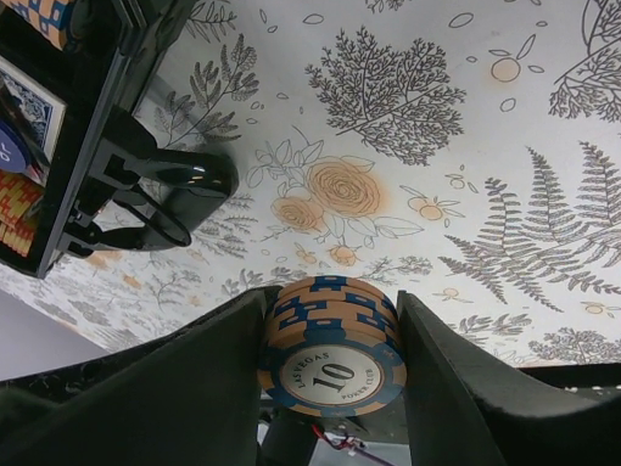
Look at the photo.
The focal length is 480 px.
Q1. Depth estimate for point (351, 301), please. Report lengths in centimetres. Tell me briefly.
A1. Looking through the camera, point (351, 301) is about 12.3 centimetres away.

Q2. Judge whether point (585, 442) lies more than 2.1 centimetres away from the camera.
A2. yep

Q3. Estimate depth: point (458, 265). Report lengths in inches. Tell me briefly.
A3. The camera sees point (458, 265) at a depth of 9.7 inches.

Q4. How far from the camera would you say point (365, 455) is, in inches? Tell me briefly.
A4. Along the camera's viewing axis, point (365, 455) is 24.7 inches out.

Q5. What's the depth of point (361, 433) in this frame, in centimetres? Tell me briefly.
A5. Measured from the camera, point (361, 433) is 53.9 centimetres away.

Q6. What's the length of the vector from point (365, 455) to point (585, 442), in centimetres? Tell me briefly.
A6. Taking depth into account, point (365, 455) and point (585, 442) are 65.0 centimetres apart.

